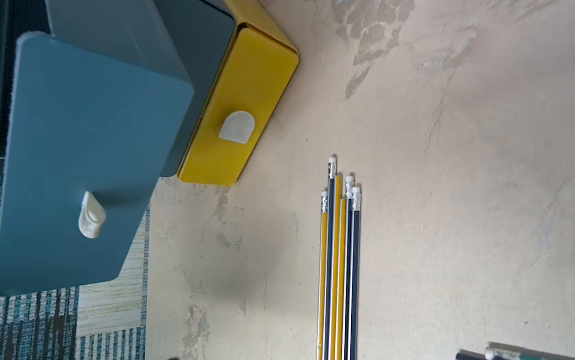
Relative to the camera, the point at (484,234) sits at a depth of 18.4 centimeters.
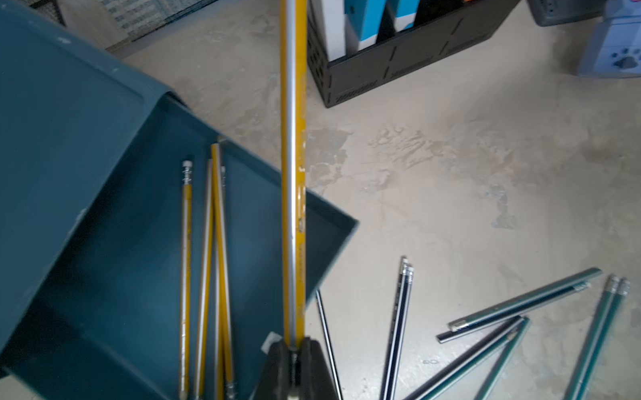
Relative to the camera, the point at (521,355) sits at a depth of 33.5 centimeters.
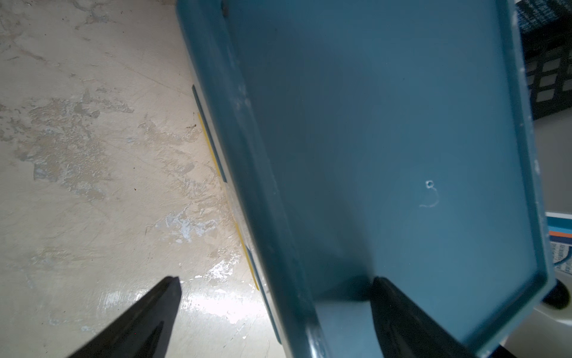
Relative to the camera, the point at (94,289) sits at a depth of 23.4 centimeters.
